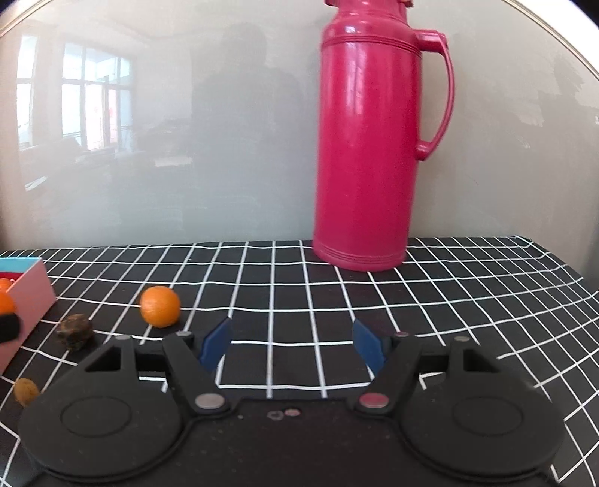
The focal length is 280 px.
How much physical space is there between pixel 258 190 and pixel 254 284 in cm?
16.8

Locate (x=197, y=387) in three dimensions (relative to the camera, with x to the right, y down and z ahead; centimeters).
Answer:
(-2.4, 3.3, 6.0)

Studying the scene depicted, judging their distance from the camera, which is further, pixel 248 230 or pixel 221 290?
pixel 248 230

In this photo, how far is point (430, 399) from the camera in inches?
2.10

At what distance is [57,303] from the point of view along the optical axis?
246 millimetres

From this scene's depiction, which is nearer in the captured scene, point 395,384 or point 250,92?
point 395,384

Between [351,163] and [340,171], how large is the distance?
0.017m

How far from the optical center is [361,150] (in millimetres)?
294

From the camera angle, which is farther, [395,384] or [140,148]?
[140,148]

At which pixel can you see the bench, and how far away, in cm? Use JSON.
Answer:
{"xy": [468, 300], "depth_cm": 27.8}

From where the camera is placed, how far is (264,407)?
5.5cm

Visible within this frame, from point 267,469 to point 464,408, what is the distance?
0.045 meters

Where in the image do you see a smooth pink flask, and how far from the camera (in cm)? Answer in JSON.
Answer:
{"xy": [365, 150], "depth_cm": 29.2}

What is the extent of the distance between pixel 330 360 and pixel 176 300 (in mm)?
146

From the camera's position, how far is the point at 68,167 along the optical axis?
362 mm

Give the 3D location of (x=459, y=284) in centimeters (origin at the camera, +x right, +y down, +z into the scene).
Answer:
(21.1, 3.8, 30.9)

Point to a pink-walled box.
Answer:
[32,298]

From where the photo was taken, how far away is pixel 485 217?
45.5 cm

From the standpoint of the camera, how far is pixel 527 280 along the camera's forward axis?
0.308 metres

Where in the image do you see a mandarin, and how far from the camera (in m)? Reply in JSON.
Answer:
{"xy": [160, 306], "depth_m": 0.222}

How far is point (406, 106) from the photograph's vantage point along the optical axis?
0.265 metres
